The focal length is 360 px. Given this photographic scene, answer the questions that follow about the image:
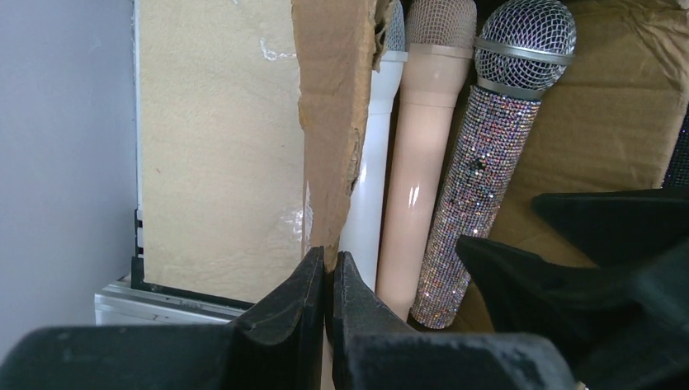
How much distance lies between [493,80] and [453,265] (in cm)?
12.5

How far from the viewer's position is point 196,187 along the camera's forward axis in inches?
12.65

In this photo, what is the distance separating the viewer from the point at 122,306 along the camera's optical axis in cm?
36.1

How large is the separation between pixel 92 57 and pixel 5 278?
0.18 m

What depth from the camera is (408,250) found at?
25.4cm

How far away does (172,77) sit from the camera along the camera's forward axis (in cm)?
29.7

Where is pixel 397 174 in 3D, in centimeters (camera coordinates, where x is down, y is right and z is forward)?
(-1.4, 3.6, 24.1)

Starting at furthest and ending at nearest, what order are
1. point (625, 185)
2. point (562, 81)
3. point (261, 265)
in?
point (261, 265)
point (562, 81)
point (625, 185)

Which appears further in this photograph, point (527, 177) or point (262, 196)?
point (262, 196)

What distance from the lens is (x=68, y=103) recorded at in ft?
0.94

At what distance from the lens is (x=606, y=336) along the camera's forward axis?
0.11 m

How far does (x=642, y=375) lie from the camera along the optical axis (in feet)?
0.32

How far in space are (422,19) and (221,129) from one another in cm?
18.6

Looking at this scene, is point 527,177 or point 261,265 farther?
point 261,265

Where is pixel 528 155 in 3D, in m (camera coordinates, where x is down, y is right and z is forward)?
(-0.025, 0.115, 0.219)

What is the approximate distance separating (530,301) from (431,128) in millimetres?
122

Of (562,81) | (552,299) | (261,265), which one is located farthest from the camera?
(261,265)

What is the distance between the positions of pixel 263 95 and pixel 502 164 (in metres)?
0.19

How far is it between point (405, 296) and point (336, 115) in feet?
0.60

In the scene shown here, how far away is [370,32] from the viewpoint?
10.2 cm

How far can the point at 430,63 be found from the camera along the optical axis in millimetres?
205

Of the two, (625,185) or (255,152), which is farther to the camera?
(255,152)

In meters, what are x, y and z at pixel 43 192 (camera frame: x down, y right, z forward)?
(-0.002, -0.237, 0.280)
